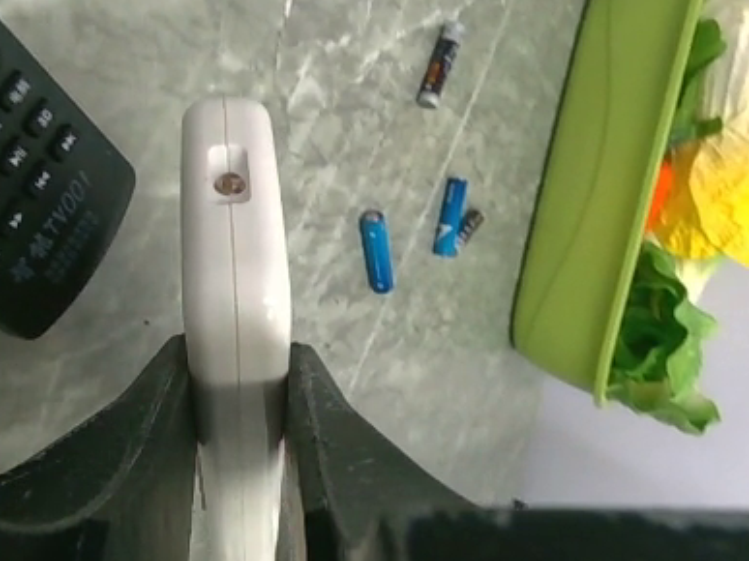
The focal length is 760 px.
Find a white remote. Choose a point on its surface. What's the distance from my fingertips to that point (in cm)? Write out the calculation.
Where the fingertips would meet: at (247, 358), depth ~ 14.9 cm
White remote: at (235, 262), depth ~ 11.6 cm
Ahead = object depth - fingertip depth = 11.6 - 14.9 = -3.3 cm
Right of the fingertips ~ -0.1 cm
Down from the fingertips ~ -1.9 cm
Total distance = sqrt(ahead**2 + right**2 + down**2) = sqrt((-3.3)**2 + (-0.1)**2 + (-1.9)**2) = 3.8 cm
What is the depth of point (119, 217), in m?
0.18
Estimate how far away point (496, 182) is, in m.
0.48
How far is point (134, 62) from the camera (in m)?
0.20
